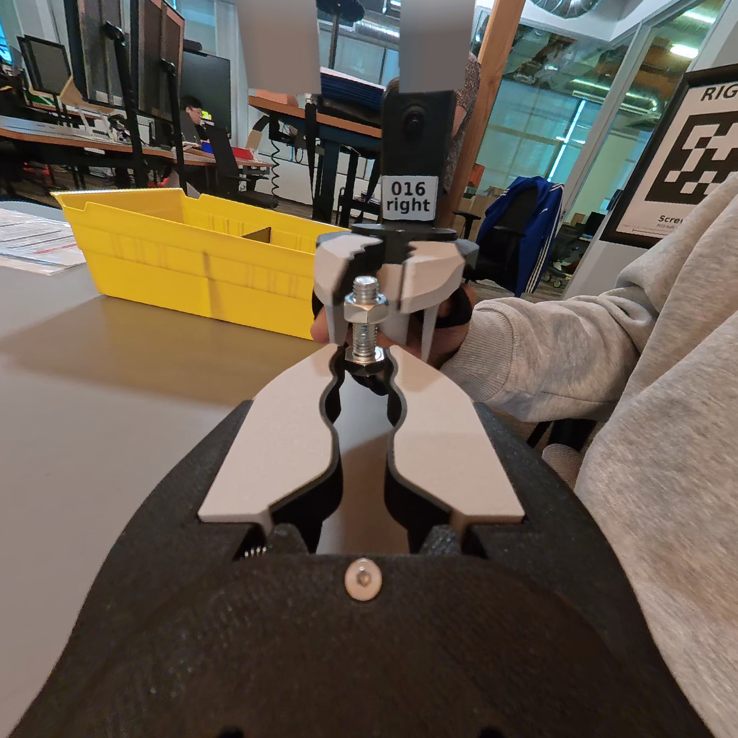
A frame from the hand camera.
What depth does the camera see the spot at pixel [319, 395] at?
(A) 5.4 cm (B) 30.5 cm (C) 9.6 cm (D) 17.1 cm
C
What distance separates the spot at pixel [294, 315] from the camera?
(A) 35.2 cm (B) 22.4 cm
A
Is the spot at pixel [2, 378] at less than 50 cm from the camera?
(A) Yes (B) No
A
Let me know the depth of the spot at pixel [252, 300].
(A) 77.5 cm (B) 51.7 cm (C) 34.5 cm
C
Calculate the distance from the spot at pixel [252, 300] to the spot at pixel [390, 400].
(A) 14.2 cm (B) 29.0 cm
B
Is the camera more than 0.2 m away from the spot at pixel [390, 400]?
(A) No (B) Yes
A
